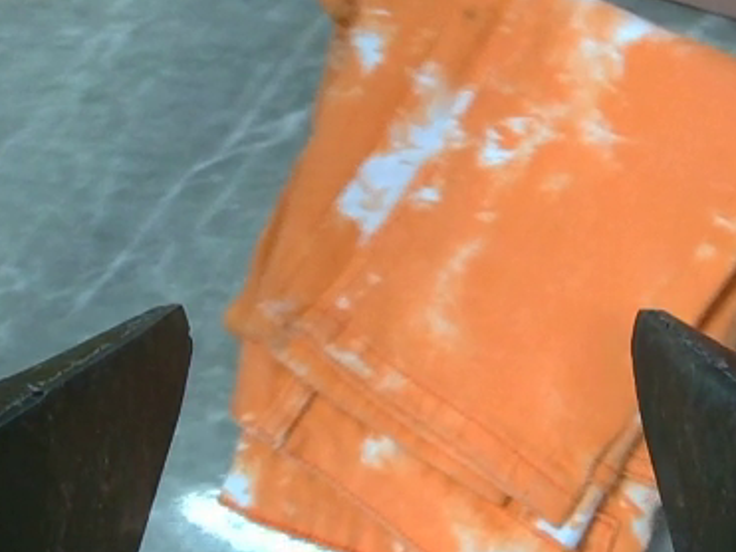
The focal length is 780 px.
Between the spot at pixel (169, 362) and the spot at pixel (715, 402), the one closer to the camera is the spot at pixel (715, 402).
The spot at pixel (604, 141) sits 35.3cm from the camera.
Out of the spot at pixel (719, 549) and the spot at pixel (356, 314), the one further from the camera is the spot at pixel (356, 314).
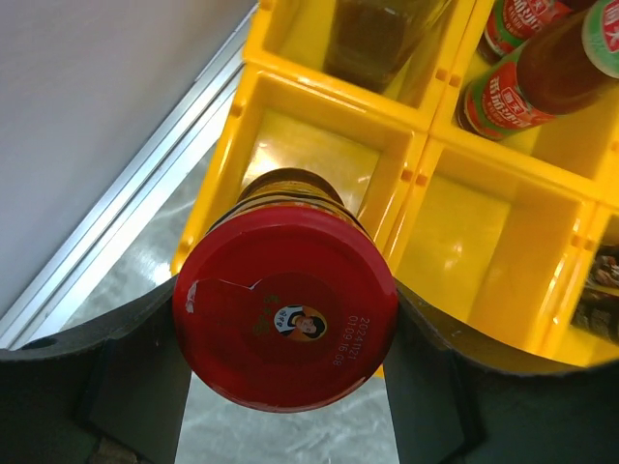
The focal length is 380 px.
Between the spot at pixel (348, 365) and the spot at pixel (384, 408), the one closer to the camera is the spot at pixel (348, 365).
The spot at pixel (101, 421) sits 7.1cm from the camera.
Out of the spot at pixel (321, 83) and the spot at pixel (245, 157), the one further from the camera is the spot at pixel (245, 157).
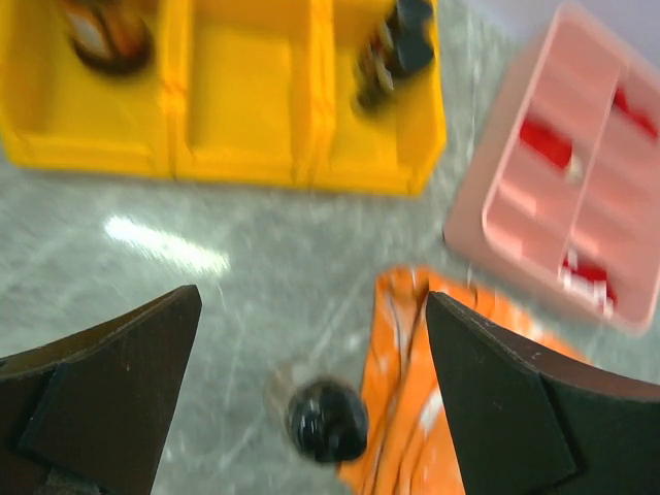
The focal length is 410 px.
The spot at pixel (459, 266) sits 45.9cm from the camera.
Out of the spot at pixel (216, 416) and the spot at pixel (433, 202), the one further from the camera is the spot at pixel (433, 202).
